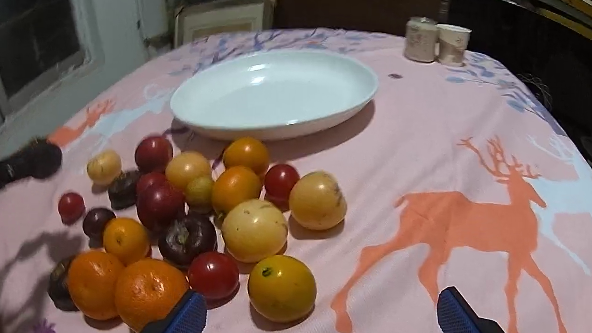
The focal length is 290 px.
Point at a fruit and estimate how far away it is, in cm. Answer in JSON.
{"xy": [281, 286], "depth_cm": 13.8}
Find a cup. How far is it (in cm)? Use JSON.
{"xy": [452, 38], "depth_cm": 45.3}
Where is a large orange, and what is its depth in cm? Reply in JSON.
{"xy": [149, 288], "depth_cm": 12.8}
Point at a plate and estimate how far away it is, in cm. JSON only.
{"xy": [278, 95], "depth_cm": 35.4}
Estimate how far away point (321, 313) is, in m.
0.15
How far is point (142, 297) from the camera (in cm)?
12.4
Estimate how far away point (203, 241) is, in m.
0.18
